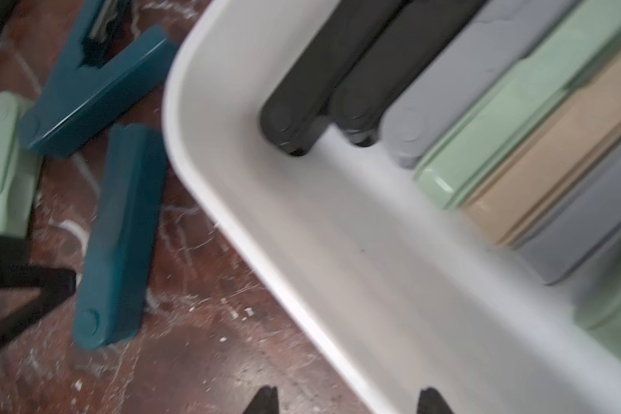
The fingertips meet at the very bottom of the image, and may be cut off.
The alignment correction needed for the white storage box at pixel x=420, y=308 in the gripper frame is 0.043 m right and 0.046 m down.
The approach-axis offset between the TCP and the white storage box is 0.087 m.
